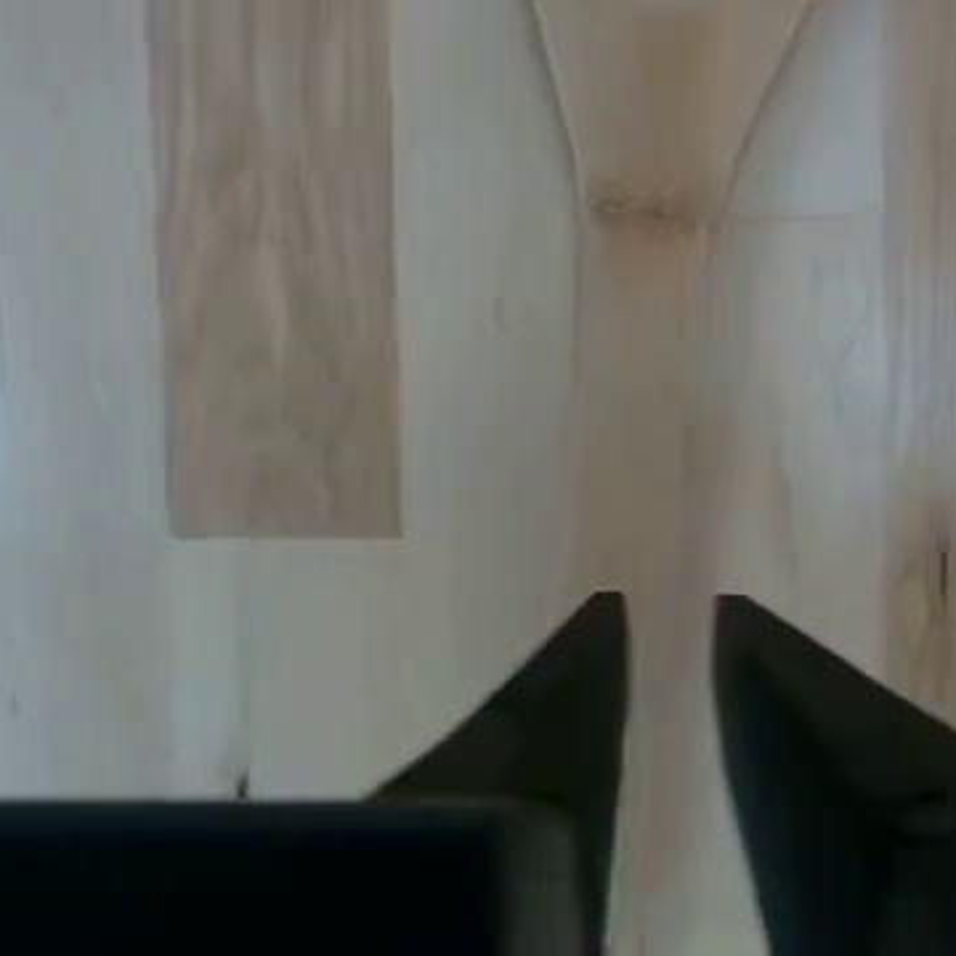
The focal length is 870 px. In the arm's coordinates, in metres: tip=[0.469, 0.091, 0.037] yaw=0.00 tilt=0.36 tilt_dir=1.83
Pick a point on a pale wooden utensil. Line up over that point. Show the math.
Pale wooden utensil: pixel (662, 65)
Spot straight below the gripper: (675, 580)
Offset right in the image ≈ -0.003 m
Offset up in the image ≈ 0.091 m
Image right, in the arm's axes = (cos(yaw), sin(yaw)) = (cos(0.00), sin(0.00)) = (1.000, 0.000)
Image up, in the arm's axes = (-sin(yaw), cos(yaw)) = (0.000, 1.000)
Move = offset right × image right + offset up × image up = -0.003 × (1.000, 0.000) + 0.091 × (0.000, 1.000) = (-0.003, 0.091) m
New position = tip + move = (0.469, 0.091) + (-0.003, 0.091) = (0.466, 0.182) m
Distance to move = √((-0.003)² + 0.091²) = 0.091 m
Already lined up (within 0.02 m)? 0.091 ≥ 0.02, so no
